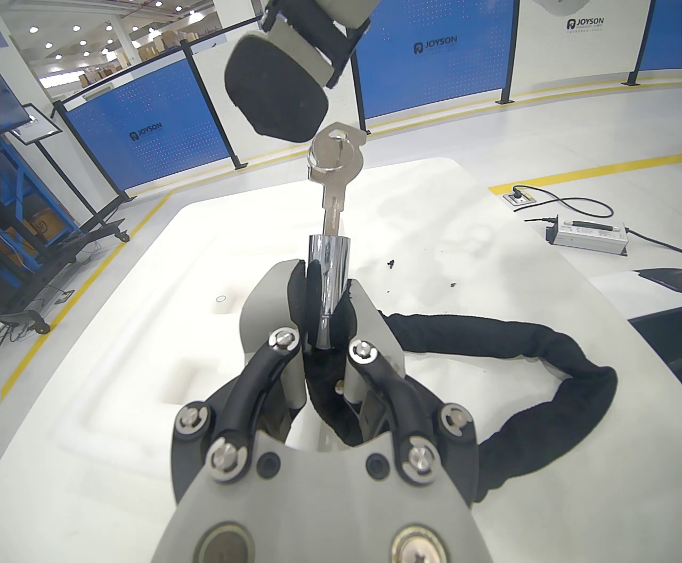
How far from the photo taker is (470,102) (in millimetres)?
2426

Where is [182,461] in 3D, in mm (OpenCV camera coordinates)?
(-37, 45, 63)

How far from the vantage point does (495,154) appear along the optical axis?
1684 millimetres

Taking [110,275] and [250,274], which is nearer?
[250,274]

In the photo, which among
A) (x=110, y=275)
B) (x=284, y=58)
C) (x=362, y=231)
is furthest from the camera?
(x=110, y=275)

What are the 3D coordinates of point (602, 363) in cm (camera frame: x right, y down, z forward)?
(21.4, 5.9, 18.0)

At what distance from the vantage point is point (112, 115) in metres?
2.38

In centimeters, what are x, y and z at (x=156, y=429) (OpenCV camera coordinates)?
(-12.0, 10.2, 17.4)

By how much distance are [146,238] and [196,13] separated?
2.30 metres

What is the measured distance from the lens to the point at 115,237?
2235 millimetres

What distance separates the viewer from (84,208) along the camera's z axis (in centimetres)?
247.0

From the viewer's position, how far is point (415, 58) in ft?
6.95

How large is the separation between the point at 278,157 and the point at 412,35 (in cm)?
160.8

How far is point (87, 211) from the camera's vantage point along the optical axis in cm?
249.2

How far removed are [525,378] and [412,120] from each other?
9.943 ft

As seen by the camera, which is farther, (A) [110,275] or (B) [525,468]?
(A) [110,275]

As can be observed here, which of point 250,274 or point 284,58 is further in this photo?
point 250,274

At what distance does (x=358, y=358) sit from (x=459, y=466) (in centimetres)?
3.9

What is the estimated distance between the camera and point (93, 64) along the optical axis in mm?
2442

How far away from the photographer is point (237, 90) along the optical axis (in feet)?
0.38

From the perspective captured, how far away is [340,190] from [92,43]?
414.6cm

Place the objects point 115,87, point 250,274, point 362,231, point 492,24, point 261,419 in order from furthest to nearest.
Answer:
point 115,87 → point 492,24 → point 362,231 → point 250,274 → point 261,419

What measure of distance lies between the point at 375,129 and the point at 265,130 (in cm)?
292.8
